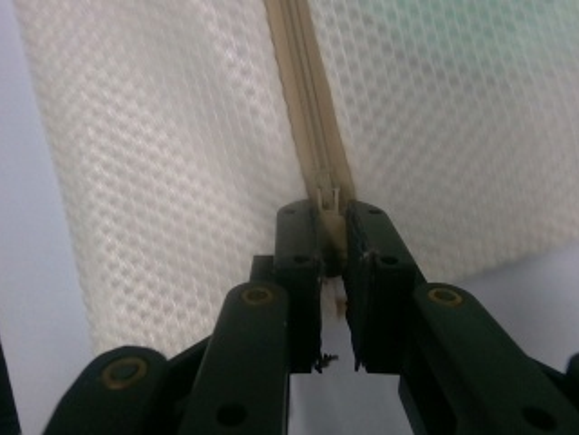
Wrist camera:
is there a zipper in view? Yes, a tan one.
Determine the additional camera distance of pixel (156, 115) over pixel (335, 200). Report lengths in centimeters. The gap is 2.3 cm.
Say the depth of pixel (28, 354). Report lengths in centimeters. About 12.7 cm.
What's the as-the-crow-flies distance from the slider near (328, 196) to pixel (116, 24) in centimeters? They're about 8.8 cm apart.
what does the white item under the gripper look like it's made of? It looks like a synthetic mesh fabric.
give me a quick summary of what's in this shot Two dark gripper fingers are at the pull end of a tan zipper on a white mesh item, with a pale surface underneath.
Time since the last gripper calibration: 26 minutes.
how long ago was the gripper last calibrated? 26 minutes ago
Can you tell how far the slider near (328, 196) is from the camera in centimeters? 10.3 cm or so.
